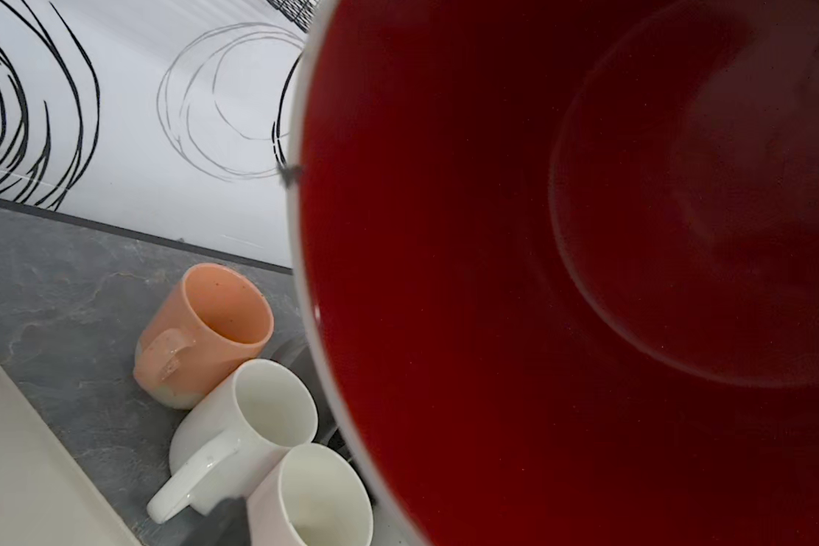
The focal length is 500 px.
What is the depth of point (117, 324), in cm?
45.3
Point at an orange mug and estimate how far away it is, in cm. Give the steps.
Pixel: (206, 352)
Edges: (160, 308), (238, 365)
Size in pixels = sqrt((238 - 160)^2 + (365 - 308)^2) = 97 px
Actual size: about 7.7 cm
Depth = focal length * actual size / size in pixels = 500 * 7.7 / 97 = 39.7 cm
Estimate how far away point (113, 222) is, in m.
0.573
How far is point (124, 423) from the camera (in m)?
0.393
